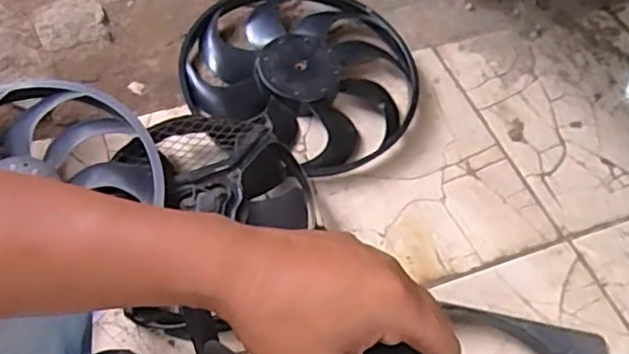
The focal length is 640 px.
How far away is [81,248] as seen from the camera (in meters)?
0.30

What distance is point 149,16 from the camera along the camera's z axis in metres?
1.10

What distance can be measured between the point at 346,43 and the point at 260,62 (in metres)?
0.17

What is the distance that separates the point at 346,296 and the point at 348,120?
733 mm

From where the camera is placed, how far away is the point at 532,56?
1.19 meters

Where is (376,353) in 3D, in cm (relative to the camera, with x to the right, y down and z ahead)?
(2.9, 8.4, 31.5)

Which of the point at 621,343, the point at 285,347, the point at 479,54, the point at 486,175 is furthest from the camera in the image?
the point at 479,54

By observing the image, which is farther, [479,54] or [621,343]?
[479,54]

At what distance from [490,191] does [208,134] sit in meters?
0.45

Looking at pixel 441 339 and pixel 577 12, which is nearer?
pixel 441 339

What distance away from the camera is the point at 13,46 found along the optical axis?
3.120ft

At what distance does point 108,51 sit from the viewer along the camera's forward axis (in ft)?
3.33

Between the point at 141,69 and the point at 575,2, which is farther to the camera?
the point at 575,2

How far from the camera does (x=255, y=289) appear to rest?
297 millimetres

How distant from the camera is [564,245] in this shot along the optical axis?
3.296 ft

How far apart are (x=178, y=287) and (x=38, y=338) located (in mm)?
107

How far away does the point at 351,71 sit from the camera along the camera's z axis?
1.07m

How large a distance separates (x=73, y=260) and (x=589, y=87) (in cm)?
107.2

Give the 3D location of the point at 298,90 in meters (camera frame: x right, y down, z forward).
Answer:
(-0.026, -0.134, 1.001)

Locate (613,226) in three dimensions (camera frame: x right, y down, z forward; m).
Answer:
(0.447, 0.074, 1.041)

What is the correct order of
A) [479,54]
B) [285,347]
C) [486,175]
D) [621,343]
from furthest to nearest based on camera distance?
[479,54] → [486,175] → [621,343] → [285,347]

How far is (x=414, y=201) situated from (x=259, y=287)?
0.72 meters

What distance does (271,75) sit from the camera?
1.02m
